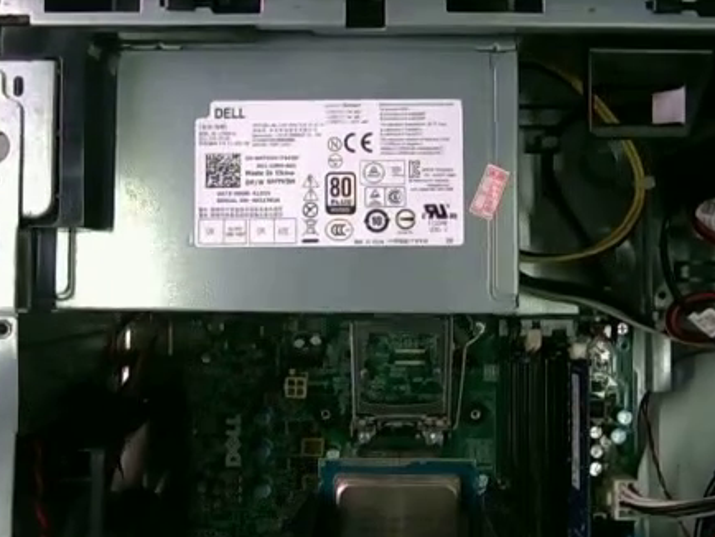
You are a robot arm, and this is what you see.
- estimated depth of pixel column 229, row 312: 19.0 centimetres
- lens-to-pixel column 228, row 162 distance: 18.9 centimetres
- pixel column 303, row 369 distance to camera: 32.8 centimetres
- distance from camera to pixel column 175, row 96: 18.9 centimetres
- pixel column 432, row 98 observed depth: 18.8 centimetres
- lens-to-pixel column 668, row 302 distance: 33.3 centimetres
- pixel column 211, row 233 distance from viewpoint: 18.8 centimetres
